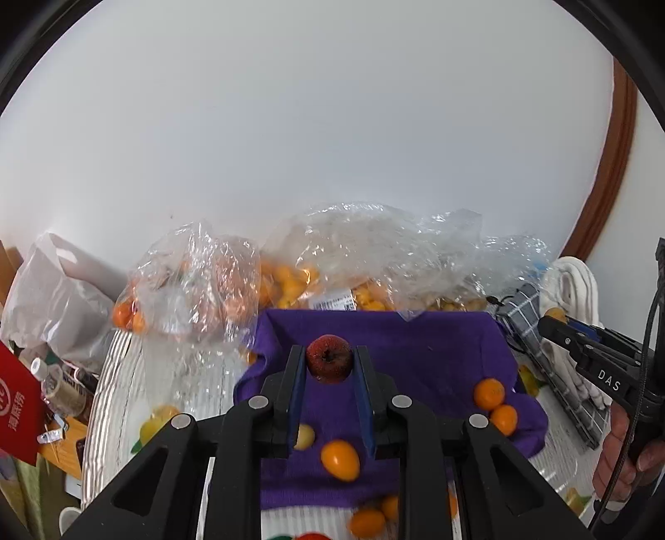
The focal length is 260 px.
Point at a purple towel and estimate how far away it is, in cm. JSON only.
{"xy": [435, 357], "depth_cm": 30.8}
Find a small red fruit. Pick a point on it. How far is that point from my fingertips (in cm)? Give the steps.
Where the fingertips would meet: at (328, 354), depth ≈ 13.1 cm
Small red fruit: at (328, 353), depth ≈ 11.2 cm
Ahead = object depth − fingertip depth = 11.2 − 13.1 = -1.9 cm
Right of the fingertips ≈ 0.0 cm
Down from the fingertips ≈ -0.6 cm
Straight-line distance = √(ahead² + right² + down²) = √((-1.9)² + 0.0² + (-0.6)²) = 2.0 cm
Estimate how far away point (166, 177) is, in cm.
28.0
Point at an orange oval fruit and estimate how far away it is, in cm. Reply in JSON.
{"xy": [340, 460], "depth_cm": 18.5}
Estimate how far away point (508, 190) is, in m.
0.34
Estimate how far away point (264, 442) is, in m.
0.07
